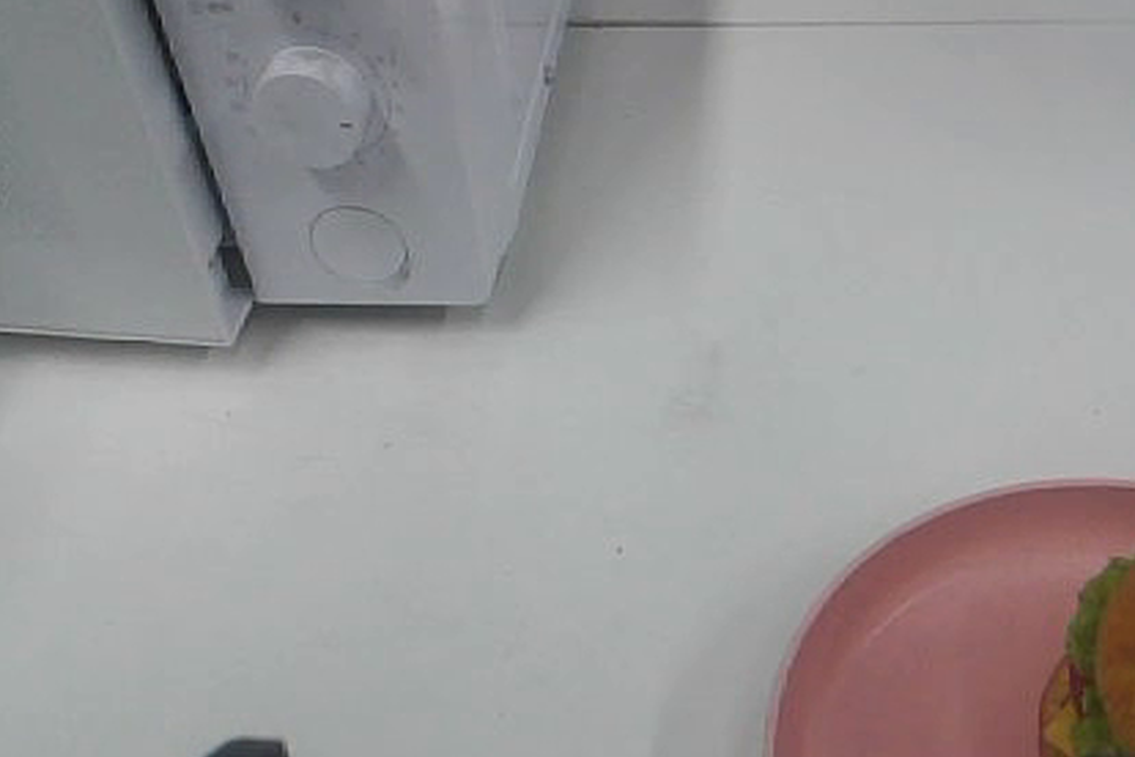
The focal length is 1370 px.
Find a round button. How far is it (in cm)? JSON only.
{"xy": [357, 242], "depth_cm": 50.1}
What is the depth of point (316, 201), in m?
0.489
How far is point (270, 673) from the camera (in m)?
0.436
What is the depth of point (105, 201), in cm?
49.5
